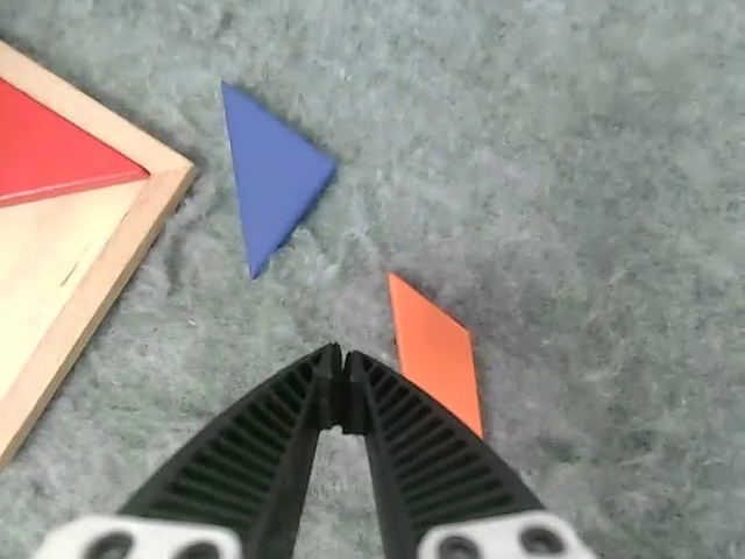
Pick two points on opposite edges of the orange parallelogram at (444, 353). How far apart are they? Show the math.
Physical size ≈ 2.6 cm
Endpoints: (399, 360), (472, 350)
Apparent size = √((472 - 399)² + (360 - 350)²) = 74 px
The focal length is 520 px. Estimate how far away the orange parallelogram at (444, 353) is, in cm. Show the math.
Depth = focal length · physical size / apparent size = 520 · 2.6 / 74 = 18.3 cm
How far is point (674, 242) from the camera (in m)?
0.200
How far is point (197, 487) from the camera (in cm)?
8.3
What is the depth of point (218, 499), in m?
0.083
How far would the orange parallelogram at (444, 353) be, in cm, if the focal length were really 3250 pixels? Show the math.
Depth = focal length · physical size / apparent size = 3250 · 2.6 / 74 = 114.2 cm
